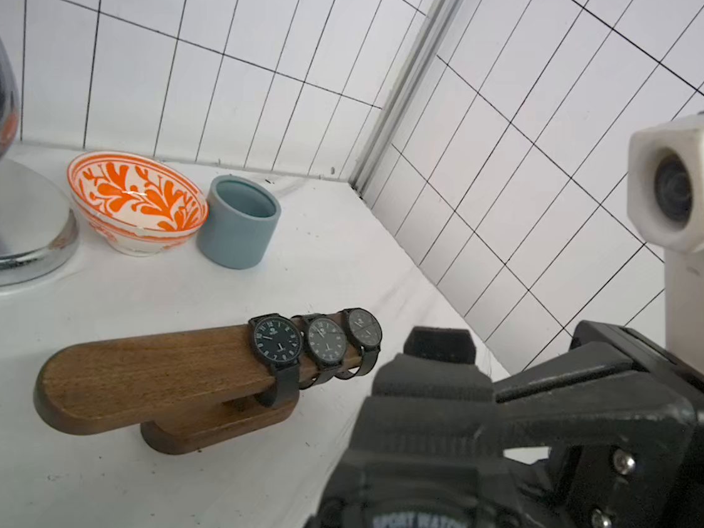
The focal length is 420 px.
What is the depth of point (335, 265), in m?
0.609
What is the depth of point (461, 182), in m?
0.756
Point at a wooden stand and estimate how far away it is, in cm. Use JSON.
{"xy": [179, 383], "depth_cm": 27.1}
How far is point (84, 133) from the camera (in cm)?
50.6
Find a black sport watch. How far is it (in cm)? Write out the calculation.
Pixel: (326, 341)
Endpoints: (323, 381), (324, 315)
Size in the image = sqrt((324 - 323)**2 + (381 - 315)**2) = 66 px
Actual size ~ 5.4 cm
Distance = focal length * actual size / size in the image = 420 * 5.4 / 66 = 34.4 cm
